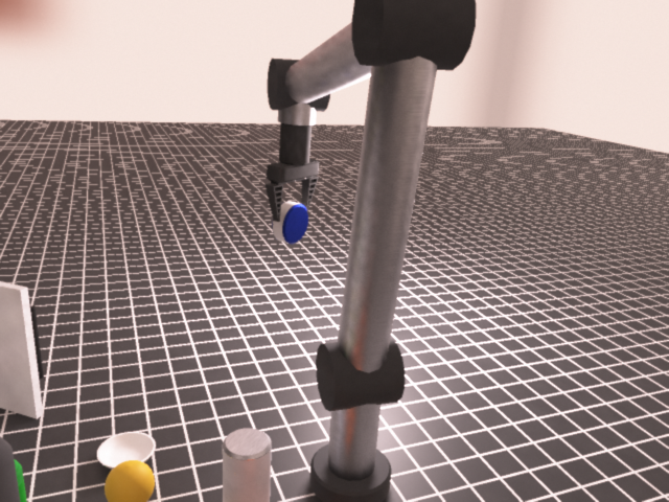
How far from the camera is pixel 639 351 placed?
53.73 inches

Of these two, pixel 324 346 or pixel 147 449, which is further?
pixel 147 449

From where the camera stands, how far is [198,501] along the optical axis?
834 mm

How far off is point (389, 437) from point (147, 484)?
0.41 metres

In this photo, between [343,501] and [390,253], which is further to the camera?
[343,501]

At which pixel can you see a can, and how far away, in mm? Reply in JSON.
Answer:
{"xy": [291, 223], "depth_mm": 1158}

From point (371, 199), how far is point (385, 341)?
0.681ft

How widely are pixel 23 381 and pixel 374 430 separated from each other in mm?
601

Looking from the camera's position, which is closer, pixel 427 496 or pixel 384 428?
pixel 427 496

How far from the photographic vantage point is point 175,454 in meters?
0.93

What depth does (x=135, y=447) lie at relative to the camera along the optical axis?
0.93m

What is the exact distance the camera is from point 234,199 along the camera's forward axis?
2.50 metres

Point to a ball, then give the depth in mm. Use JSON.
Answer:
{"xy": [130, 482], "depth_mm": 782}

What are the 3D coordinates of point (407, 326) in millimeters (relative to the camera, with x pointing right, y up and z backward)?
(180, -187, -1417)

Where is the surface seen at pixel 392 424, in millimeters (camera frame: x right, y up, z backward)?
(105, -313, -1038)

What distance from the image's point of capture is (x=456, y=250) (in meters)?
2.01

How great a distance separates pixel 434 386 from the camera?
1166 millimetres

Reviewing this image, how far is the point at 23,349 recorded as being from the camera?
94.6 cm

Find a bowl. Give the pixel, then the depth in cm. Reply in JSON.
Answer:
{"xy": [125, 449], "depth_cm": 92.5}

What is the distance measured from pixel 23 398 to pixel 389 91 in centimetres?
81.4
